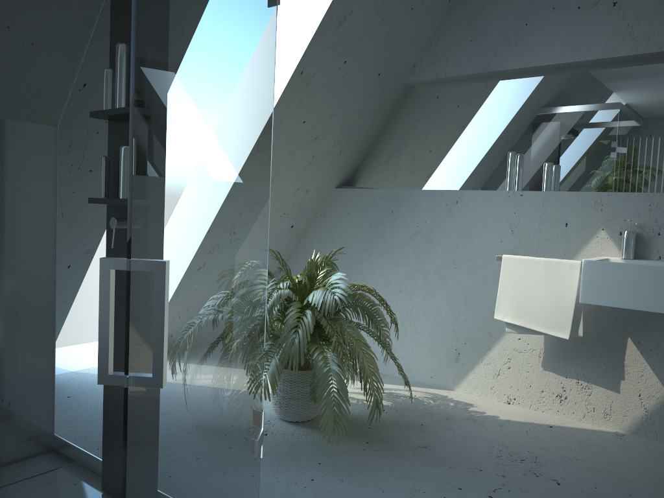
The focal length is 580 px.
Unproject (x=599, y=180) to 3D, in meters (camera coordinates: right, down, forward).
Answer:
(1.44, -0.37, 3.10)

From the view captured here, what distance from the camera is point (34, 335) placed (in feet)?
7.76

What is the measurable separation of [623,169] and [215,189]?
8.77 feet

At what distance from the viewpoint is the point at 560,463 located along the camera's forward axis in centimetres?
254

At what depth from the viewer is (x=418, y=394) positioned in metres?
3.42

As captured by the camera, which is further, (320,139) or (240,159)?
(320,139)

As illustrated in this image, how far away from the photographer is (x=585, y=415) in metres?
3.06

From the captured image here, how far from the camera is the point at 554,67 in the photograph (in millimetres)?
3174

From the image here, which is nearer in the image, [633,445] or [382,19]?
[633,445]

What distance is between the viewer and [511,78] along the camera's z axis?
11.1 ft

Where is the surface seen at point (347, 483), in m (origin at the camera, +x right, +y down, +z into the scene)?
(0.06, 0.92, 2.26)

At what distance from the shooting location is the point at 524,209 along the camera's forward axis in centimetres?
323

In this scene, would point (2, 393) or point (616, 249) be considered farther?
point (616, 249)

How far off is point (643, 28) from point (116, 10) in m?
2.46

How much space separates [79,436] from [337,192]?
91.2 inches

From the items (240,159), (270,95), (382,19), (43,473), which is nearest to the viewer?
(240,159)

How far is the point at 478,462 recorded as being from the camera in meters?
2.52

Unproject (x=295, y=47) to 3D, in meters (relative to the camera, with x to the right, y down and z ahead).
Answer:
(-0.19, -1.06, 3.01)

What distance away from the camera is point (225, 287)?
1131mm

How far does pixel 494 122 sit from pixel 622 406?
5.66 feet

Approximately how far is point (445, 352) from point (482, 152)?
124cm

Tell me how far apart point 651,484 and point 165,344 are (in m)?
2.43

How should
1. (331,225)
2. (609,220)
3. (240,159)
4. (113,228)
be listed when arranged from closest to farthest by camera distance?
(240,159), (113,228), (609,220), (331,225)
